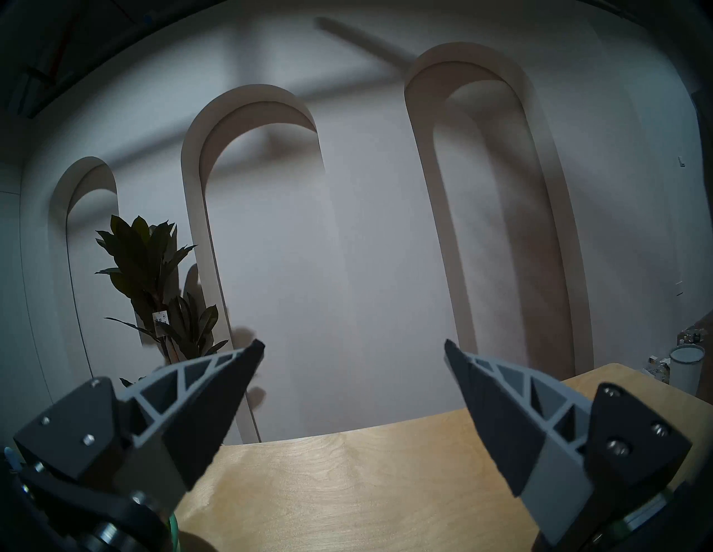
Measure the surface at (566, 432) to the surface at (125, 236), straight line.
1.53 m
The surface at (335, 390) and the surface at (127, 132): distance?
2.07 m
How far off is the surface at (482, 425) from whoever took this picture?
0.08 m
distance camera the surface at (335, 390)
1.61 m
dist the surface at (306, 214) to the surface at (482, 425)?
1.60 m
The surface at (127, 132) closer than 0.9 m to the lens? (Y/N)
N
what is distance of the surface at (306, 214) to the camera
1.60 m
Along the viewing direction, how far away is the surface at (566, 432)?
0.06 m
